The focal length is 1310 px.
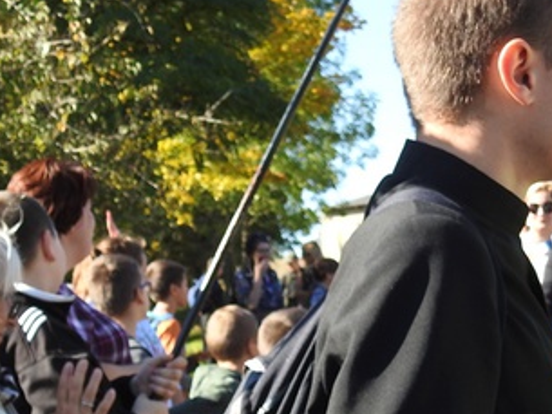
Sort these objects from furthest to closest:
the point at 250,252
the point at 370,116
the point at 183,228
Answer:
the point at 370,116 → the point at 183,228 → the point at 250,252

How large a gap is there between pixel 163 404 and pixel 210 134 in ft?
63.7

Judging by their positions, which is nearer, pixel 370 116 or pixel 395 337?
pixel 395 337

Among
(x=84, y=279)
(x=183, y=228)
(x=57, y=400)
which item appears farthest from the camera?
(x=183, y=228)

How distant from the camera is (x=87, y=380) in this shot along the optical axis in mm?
3228

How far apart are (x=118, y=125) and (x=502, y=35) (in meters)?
12.1

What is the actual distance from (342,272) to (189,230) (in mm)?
31508

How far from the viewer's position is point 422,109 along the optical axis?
1977 mm

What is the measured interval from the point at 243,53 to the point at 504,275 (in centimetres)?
2370

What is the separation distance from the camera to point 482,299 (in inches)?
67.2

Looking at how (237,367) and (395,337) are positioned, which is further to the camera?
(237,367)

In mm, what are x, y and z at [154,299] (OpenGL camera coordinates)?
(-762, -581, -8239)

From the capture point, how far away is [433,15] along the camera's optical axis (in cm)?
193

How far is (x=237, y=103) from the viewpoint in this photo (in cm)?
2348

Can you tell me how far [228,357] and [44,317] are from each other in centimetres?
263

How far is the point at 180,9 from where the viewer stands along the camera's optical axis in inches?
934

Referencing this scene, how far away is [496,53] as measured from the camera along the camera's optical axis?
6.24 feet

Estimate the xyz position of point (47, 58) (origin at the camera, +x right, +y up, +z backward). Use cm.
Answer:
(-192, 124, -1119)

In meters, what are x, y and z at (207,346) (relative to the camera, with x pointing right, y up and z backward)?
(-0.33, -0.67, -6.32)

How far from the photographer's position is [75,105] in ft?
37.2

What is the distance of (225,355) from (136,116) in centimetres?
858

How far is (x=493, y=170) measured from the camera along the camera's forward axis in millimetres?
1928

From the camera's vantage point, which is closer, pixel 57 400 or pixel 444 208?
pixel 444 208
